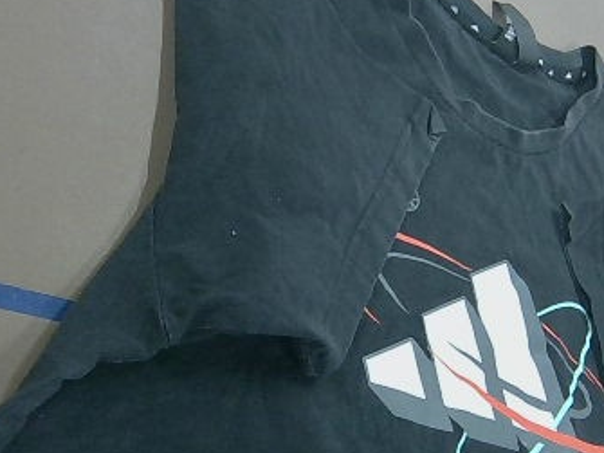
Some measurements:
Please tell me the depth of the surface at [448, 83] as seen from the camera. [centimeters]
52.6
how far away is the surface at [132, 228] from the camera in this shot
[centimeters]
37.6
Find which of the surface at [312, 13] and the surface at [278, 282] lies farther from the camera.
surface at [312, 13]
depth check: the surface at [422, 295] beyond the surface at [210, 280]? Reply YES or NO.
YES
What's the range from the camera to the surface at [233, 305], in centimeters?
36.4
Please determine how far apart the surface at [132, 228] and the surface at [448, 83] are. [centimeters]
24.2
